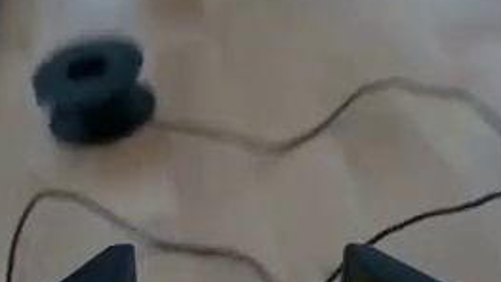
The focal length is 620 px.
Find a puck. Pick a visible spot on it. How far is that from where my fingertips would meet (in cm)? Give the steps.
Where the fingertips would meet: at (239, 270), depth ≈ 10.9 cm
Puck: at (90, 90), depth ≈ 34.9 cm
Ahead = object depth − fingertip depth = 34.9 − 10.9 = 24.0 cm
Right of the fingertips ≈ -6.0 cm
Down from the fingertips ≈ -6.0 cm
Distance = √(ahead² + right² + down²) = √(24.0² + (-6.0)² + (-6.0)²) = 25.5 cm
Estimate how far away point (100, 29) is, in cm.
47.6
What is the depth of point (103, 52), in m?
0.371
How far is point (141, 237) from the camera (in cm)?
30.9
